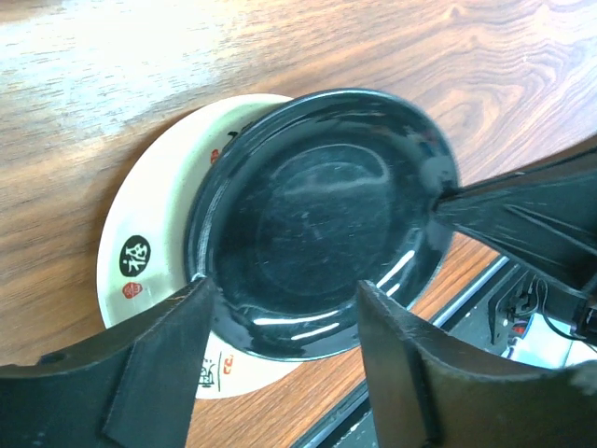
Distance (the surface at [304, 398], the cream plate at pixel [141, 224]) = 17.7 cm
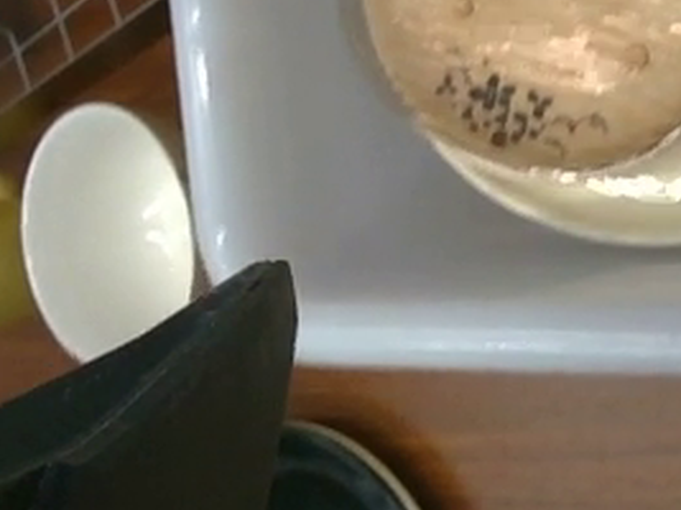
Distance (the surface at [488, 411], the surface at [281, 404]) = 27.5 cm
